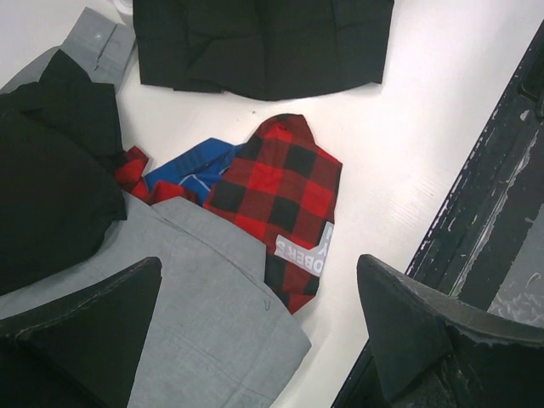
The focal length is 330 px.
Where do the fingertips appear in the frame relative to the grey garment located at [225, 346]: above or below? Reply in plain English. In the frame, the fingertips are above the grey garment located at [225, 346].
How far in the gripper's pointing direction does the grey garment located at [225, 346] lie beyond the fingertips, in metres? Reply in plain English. The approach depth from the fingertips to the grey garment located at [225, 346] is about 0.043 metres.
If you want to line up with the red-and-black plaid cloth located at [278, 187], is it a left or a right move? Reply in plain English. Horizontally, the red-and-black plaid cloth located at [278, 187] is offset from the gripper to the right.
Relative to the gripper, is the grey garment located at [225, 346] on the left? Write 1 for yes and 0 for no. 1
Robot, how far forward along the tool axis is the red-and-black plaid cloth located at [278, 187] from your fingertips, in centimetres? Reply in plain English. The red-and-black plaid cloth located at [278, 187] lies ahead of the gripper tips, along the gripper axis, by 21.1 centimetres.
